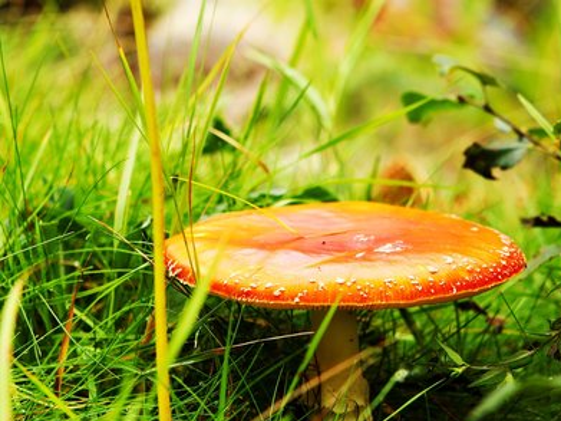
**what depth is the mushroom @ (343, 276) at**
0.498 m

